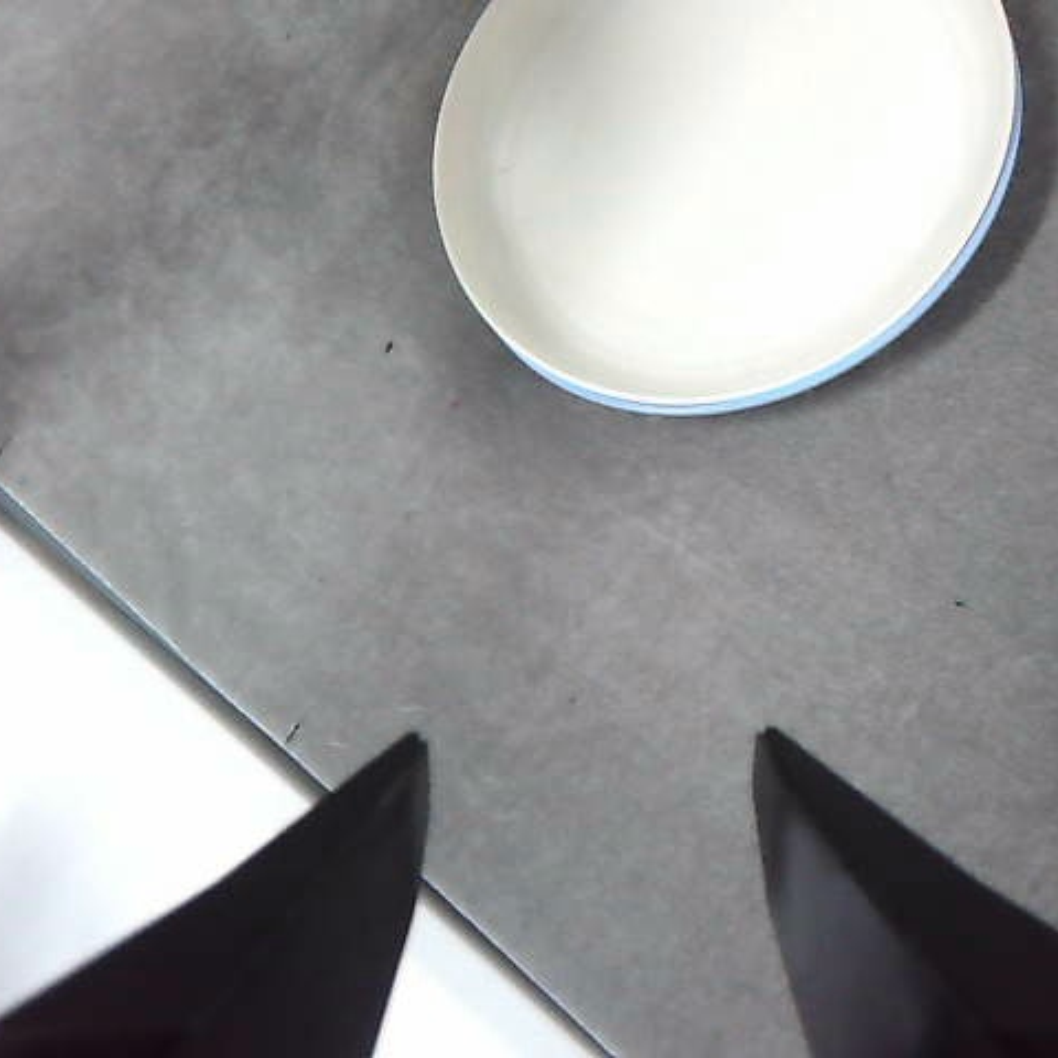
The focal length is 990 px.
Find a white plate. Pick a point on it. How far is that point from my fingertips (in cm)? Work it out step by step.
Where the fingertips would meet: at (594, 764), depth ~ 12.3 cm
White plate: at (704, 199), depth ~ 36.8 cm
Ahead = object depth - fingertip depth = 36.8 - 12.3 = 24.5 cm
Right of the fingertips ~ 4.3 cm
Down from the fingertips ~ -15.0 cm
Straight-line distance = sqrt(ahead**2 + right**2 + down**2) = sqrt(24.5**2 + 4.3**2 + (-15.0)**2) = 29.0 cm
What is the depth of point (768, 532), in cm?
33.4
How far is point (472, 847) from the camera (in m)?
0.344
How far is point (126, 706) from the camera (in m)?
0.408
